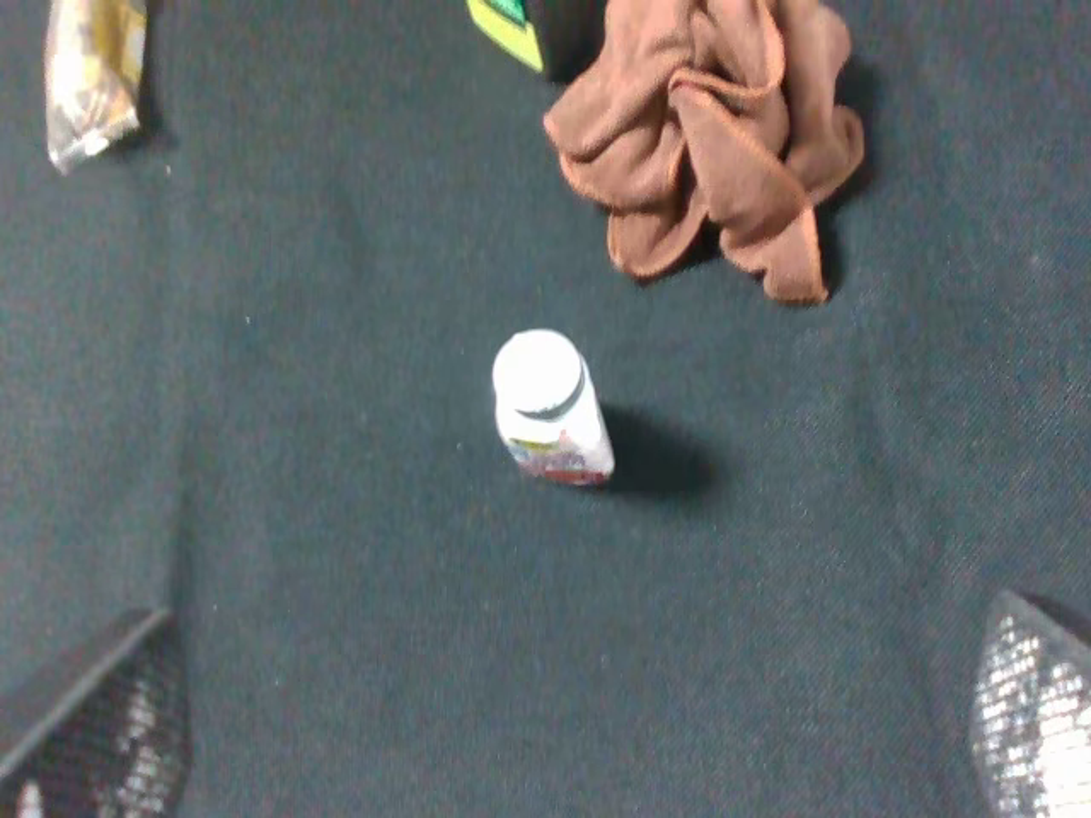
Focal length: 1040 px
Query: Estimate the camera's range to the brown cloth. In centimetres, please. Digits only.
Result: 41.1
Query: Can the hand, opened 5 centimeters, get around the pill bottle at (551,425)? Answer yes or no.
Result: yes
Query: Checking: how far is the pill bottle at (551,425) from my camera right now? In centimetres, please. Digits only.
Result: 36.6
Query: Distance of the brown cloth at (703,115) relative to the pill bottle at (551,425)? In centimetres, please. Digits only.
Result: 14.3
